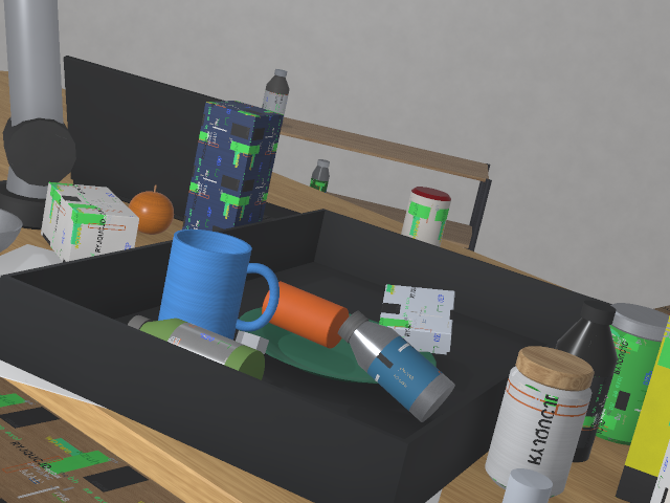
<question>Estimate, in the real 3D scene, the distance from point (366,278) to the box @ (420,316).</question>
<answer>0.28 m.</answer>
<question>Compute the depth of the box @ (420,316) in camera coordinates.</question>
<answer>1.24 m.</answer>
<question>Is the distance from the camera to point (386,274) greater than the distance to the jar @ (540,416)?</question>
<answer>Yes.</answer>
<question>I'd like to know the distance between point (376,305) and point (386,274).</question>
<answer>0.09 m.</answer>
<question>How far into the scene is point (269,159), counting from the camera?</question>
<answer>1.41 m.</answer>
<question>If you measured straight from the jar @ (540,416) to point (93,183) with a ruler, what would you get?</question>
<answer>0.91 m.</answer>
